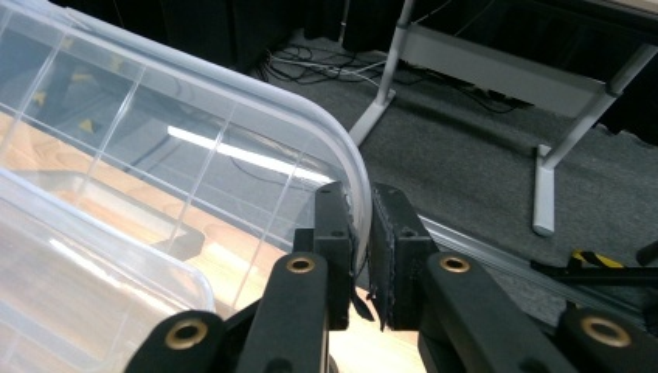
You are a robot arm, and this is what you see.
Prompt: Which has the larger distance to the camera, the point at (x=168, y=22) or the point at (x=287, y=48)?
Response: the point at (x=287, y=48)

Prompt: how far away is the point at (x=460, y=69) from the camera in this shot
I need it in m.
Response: about 1.35 m

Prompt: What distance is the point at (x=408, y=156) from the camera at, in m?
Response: about 1.41 m

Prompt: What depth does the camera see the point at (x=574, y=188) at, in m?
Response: about 1.40 m

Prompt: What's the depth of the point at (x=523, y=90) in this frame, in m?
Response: about 1.30 m

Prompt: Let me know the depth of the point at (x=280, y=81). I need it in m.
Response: about 1.63 m

